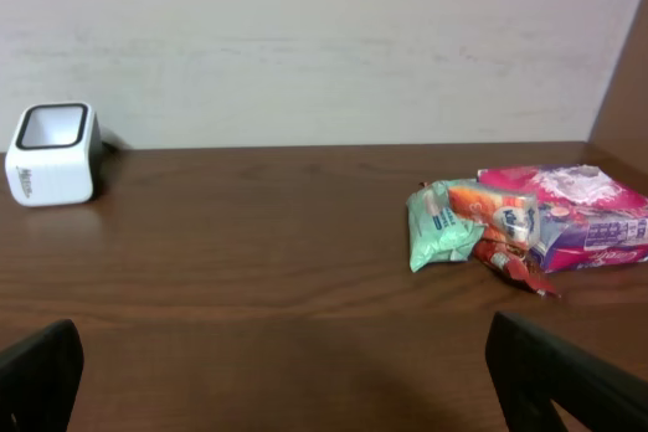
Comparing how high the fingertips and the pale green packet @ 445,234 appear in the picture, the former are lower.
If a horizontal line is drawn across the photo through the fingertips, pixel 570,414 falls below it.
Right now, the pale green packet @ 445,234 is 31.6 centimetres from the gripper tips.
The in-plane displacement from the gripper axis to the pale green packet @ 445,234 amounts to 15.3 centimetres right and 10.5 centimetres down.
